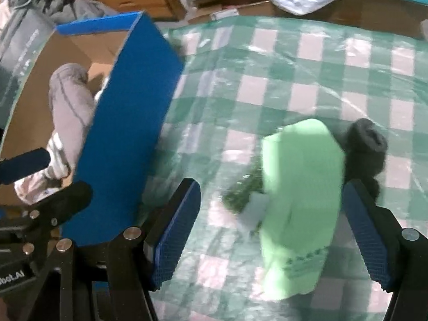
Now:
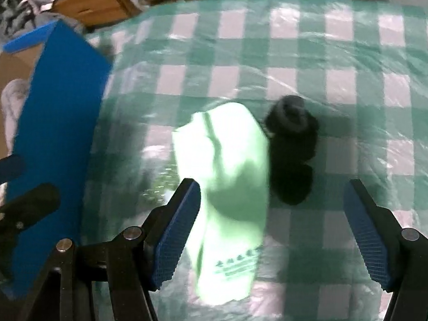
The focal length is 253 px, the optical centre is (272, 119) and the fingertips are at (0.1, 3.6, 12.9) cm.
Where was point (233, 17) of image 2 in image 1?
[312, 40]
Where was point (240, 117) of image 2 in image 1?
[322, 133]
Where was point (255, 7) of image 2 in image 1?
[332, 34]
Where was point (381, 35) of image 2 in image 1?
out of view
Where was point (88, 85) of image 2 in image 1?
[161, 83]
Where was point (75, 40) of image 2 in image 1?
[156, 35]
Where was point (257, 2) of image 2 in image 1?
[334, 30]
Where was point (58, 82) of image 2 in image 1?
[137, 75]
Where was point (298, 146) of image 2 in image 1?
[370, 162]
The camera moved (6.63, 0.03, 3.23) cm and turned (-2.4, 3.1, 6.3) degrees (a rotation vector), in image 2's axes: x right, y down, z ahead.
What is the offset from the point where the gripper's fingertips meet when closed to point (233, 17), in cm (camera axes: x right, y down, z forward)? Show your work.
Same point in image 1: (312, 40)
Lens distortion: too large to triangulate
Depth by eye ≈ 26.9 cm
Right of the camera ≈ -4.4 cm
Down from the camera ≈ -11.5 cm
From the fingertips = (right, down, depth) - fingertips = (-4.4, -11.5, 26.9) - (0.1, 3.6, 12.9) = (-4.5, -15.1, 14.0) cm
Would the fingertips close on that exact spot? no
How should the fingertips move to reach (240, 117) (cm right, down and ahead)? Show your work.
Same point in image 1: (322, 133)
Lens distortion: small
Corrected for the turn = (322, 133) rotated by (2.4, -3.1, -6.3) degrees = (309, 118)
Parallax in x = 309 - 240 = 69 px
Pixels from centre = 309 - 272 = 37 px
Depth = (focal length * move right - pixels from centre * move ahead) / parallax = (253 * 6.63 - 37 * 3.23) / 69 = (1677.39 - 119.51) / 69 = 1557.88 / 69 = 22.6 cm
Right of the camera = (x - centre x) * depth / focal length = (240 - 272) * 22.6 / 253 = -2.9 cm
Down from the camera = (y - centre y) * depth / focal length = (117 - 119) * 22.6 / 253 = -0.2 cm
From the fingertips = (right, down, depth) - fingertips = (-2.9, -0.2, 22.6) - (0.1, 3.6, 12.9) = (-3.0, -3.8, 9.7) cm
Would the fingertips close on that exact spot? no
